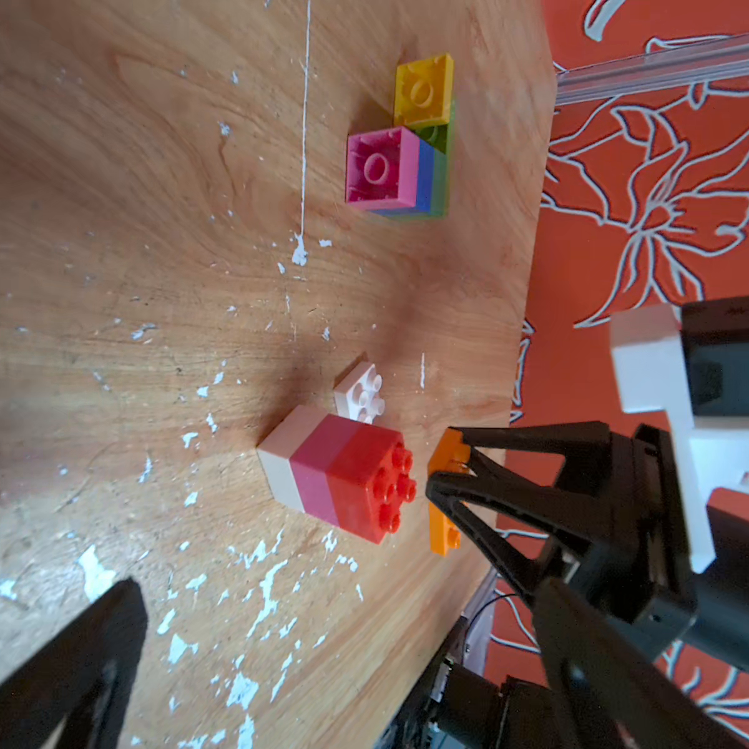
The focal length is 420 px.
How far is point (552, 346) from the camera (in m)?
0.70
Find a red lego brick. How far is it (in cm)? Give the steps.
Position in the image: (369, 479)
Edges: (346, 530), (397, 432)
Apparent size = √((397 − 346)² + (530 − 432)²) = 110 px
Real size ≈ 4.3 cm
Distance from the camera = focal length × real size / apparent size = 420 × 4.3 / 110 = 16.4 cm
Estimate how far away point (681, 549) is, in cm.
16.0
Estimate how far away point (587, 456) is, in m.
0.21
